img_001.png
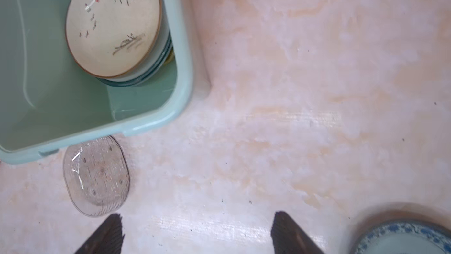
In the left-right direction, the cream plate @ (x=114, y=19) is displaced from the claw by 13.6 cm to the left.
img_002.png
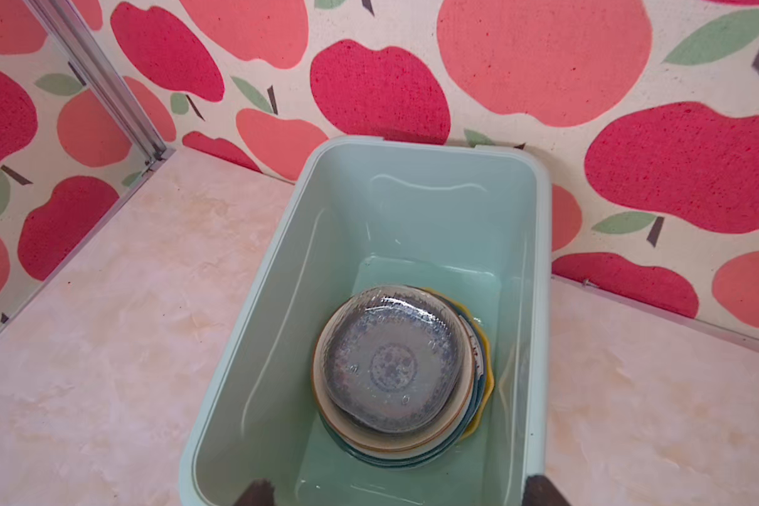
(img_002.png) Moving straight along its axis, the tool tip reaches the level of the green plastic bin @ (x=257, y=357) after 24.0 cm.
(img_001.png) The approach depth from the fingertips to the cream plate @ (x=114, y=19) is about 32.8 cm.
